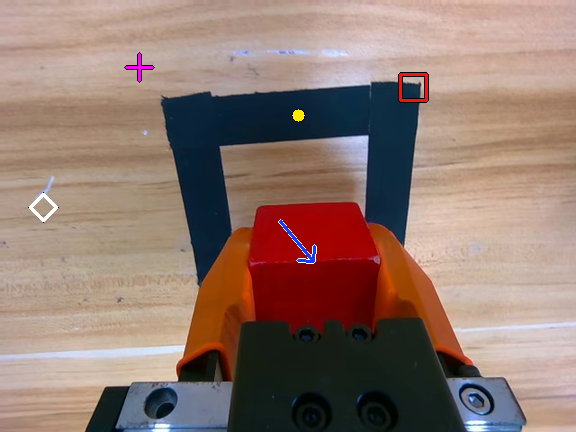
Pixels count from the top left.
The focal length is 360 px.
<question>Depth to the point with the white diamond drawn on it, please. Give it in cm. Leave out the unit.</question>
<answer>16</answer>
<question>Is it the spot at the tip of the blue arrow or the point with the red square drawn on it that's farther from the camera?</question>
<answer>point with the red square drawn on it</answer>
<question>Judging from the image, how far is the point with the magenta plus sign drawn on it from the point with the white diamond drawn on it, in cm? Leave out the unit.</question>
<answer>8</answer>
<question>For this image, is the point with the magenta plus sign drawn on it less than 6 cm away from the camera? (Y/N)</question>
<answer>N.</answer>
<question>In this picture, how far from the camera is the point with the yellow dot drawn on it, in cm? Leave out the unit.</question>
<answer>14</answer>
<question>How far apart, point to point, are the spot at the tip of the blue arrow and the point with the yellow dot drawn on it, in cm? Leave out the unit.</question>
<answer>6</answer>
